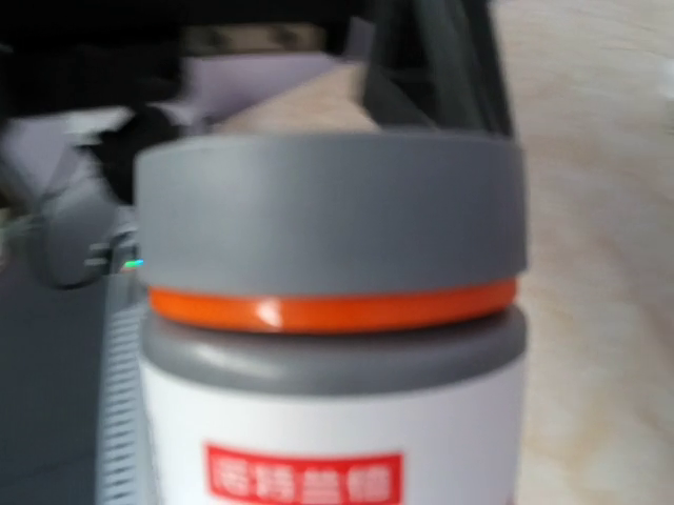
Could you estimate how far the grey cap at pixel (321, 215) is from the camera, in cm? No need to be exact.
5
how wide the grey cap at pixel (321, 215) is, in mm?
14
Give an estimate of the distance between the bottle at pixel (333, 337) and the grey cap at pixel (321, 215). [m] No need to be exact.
0.01
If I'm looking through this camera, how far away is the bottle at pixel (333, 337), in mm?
50
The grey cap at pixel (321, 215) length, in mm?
44
